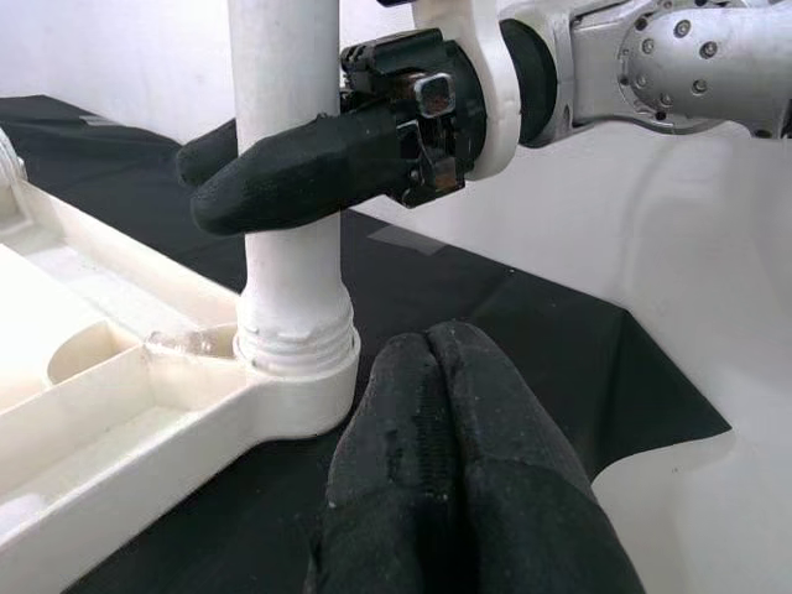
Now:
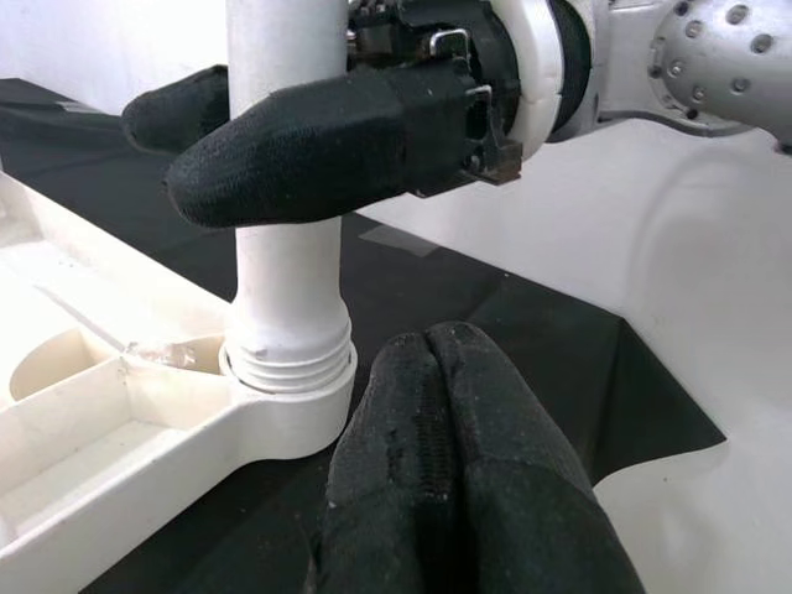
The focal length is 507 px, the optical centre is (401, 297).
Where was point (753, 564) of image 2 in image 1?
[761, 553]
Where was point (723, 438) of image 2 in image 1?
[727, 427]
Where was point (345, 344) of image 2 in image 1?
[348, 329]
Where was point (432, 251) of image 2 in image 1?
[439, 250]
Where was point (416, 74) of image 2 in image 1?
moved
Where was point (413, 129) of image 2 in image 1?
moved
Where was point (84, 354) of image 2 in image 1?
[112, 343]
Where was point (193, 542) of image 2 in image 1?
[211, 512]
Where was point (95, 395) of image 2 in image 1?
[121, 379]
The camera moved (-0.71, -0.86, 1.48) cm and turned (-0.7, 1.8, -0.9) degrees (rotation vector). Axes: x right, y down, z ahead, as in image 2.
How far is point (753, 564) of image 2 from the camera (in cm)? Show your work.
Match in image 1: (761, 553)
Lens distortion: small
With the camera's turn undone = (761, 553) rotated by (0.7, -1.8, 0.9) degrees = (732, 545)
Shift in x = 732 - 753 = -21 px
Pixels from centre = 732 - 401 = 331 px
Depth = (focal length × move right - pixels from centre × move ahead) / shift = (507 × (-0.71) - 331 × 1.48) / (-21) = (-359.97 - 489.88) / (-21) = -849.85 / (-21) = 40.5 cm
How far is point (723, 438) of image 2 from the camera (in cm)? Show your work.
Match in image 1: (727, 427)
Lens distortion: small
With the camera's turn undone = (727, 427) rotated by (0.7, -1.8, 0.9) degrees = (702, 423)
Shift in x = 702 - 723 = -21 px
Pixels from centre = 702 - 401 = 301 px
Depth = (focal length × move right - pixels from centre × move ahead) / shift = (507 × (-0.71) - 301 × 1.48) / (-21) = (-359.97 - 445.48) / (-21) = -805.45 / (-21) = 38.4 cm
